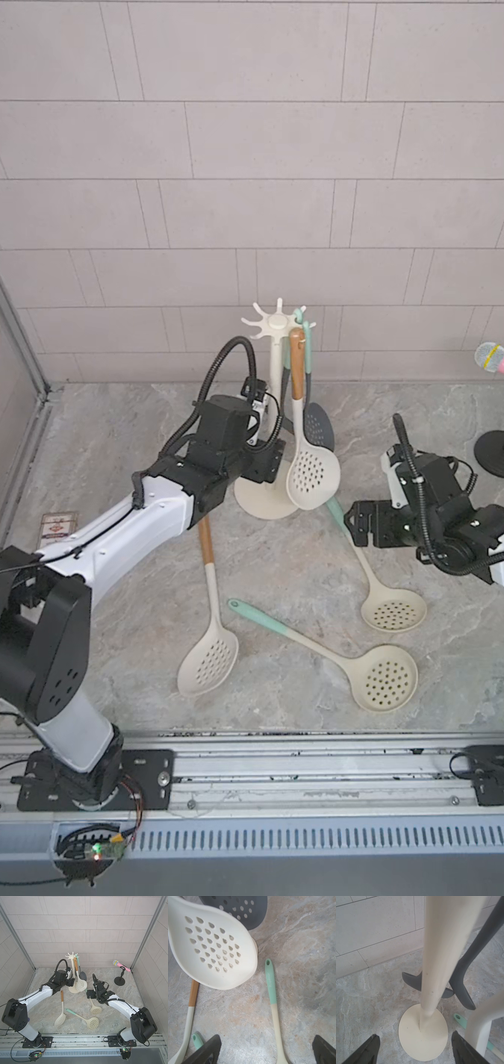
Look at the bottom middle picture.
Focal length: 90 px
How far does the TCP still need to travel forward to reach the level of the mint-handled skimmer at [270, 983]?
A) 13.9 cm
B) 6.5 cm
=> A)
